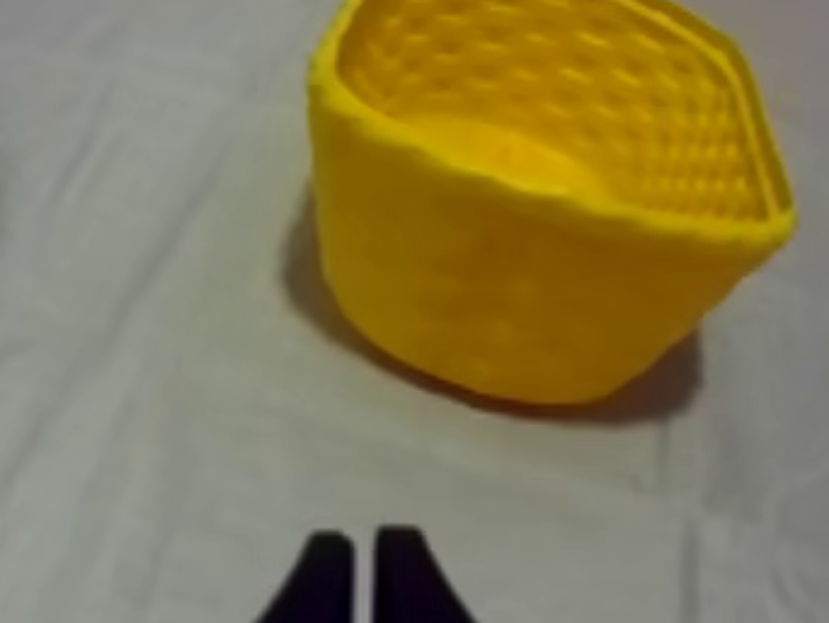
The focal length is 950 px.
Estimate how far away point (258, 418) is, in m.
0.330
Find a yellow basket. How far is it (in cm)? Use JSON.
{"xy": [556, 197], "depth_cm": 27.6}
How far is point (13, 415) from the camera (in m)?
0.305
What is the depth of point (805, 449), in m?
0.388
